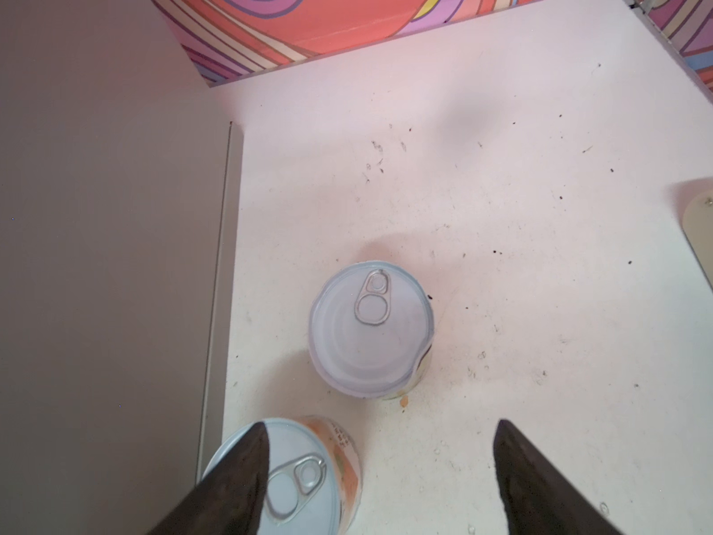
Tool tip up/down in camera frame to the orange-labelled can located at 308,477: down
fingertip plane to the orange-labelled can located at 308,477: 28 mm
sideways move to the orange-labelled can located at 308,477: 33 mm left
